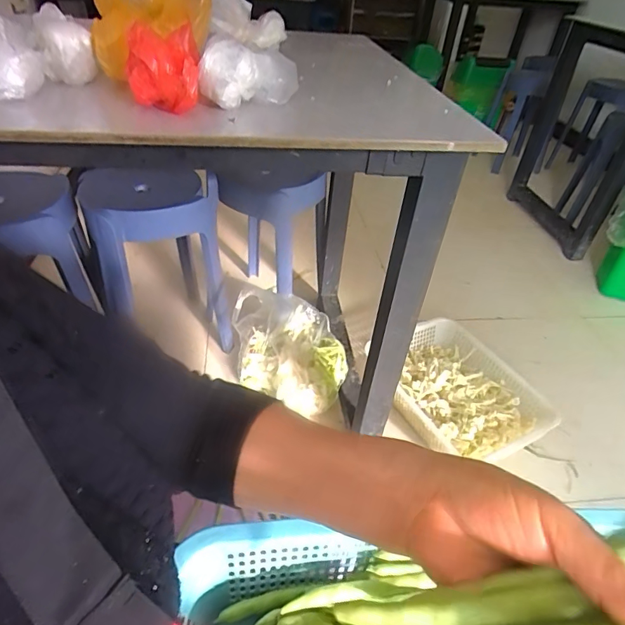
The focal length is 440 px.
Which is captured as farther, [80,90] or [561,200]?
[561,200]

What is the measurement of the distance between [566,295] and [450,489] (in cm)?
150.1

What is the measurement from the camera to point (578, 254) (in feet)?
5.587

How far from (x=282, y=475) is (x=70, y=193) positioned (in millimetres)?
923

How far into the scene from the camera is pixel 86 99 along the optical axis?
504mm

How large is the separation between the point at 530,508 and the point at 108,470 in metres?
0.210

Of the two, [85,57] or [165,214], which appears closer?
[85,57]

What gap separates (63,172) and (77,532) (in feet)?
3.201

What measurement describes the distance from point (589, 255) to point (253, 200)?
1.388 metres

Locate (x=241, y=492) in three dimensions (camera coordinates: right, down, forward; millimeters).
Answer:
(-50, 126, 304)

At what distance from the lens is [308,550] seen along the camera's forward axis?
32.6 cm

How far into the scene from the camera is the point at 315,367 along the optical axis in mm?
1048

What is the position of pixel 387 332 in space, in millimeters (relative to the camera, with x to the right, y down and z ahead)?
(122, 32, 712)

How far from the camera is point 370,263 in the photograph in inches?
67.18

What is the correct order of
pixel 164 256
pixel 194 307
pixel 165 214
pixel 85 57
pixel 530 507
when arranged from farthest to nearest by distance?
pixel 164 256 → pixel 194 307 → pixel 165 214 → pixel 85 57 → pixel 530 507

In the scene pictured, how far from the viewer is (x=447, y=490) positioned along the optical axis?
22.5 centimetres

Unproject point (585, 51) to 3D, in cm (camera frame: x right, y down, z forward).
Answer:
(119.1, -113.6, 194.6)

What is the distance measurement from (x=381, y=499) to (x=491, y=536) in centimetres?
6.1

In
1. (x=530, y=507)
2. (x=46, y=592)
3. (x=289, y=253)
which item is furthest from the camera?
(x=289, y=253)

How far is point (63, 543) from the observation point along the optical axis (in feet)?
0.588

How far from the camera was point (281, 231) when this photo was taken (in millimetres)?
984

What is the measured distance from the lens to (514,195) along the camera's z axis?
1989 millimetres
